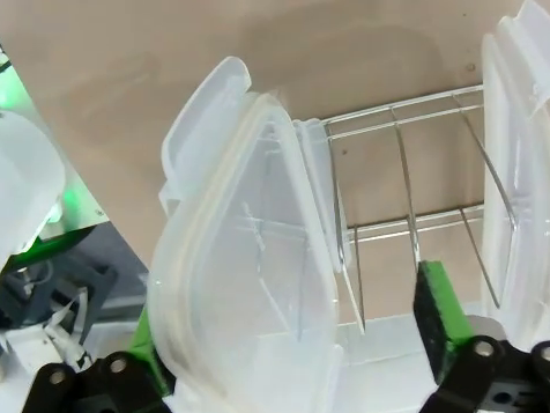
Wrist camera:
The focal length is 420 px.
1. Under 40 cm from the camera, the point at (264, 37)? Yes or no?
Yes.
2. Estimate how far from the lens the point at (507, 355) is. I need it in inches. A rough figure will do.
4
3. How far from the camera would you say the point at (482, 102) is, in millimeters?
218
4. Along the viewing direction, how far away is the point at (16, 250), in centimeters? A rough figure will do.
41
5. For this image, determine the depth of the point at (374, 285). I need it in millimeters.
333
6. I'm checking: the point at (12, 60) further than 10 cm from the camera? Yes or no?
Yes.
